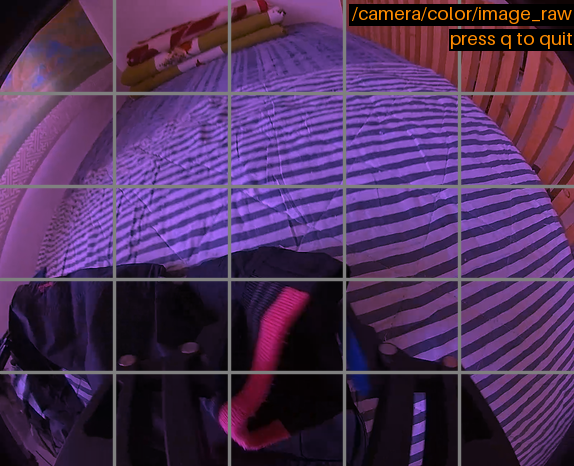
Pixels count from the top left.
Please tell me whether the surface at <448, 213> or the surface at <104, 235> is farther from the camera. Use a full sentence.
Between the surface at <448, 213> and the surface at <104, 235>, the greater distance from the camera belongs to the surface at <104, 235>.
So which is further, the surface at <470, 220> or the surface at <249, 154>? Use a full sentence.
Of the surface at <470, 220> and the surface at <249, 154>, the more distant from the viewpoint is the surface at <249, 154>.
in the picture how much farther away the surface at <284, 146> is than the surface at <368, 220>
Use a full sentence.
The additional distance from the camera to the surface at <284, 146>, beyond the surface at <368, 220>, is 2.7 in.
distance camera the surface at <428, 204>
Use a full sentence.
The surface at <428, 204> lies at roughly 7.7 in from the camera.
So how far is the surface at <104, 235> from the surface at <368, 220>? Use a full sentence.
The straight-line distance between the surface at <104, 235> and the surface at <368, 220> is 17.2 in.
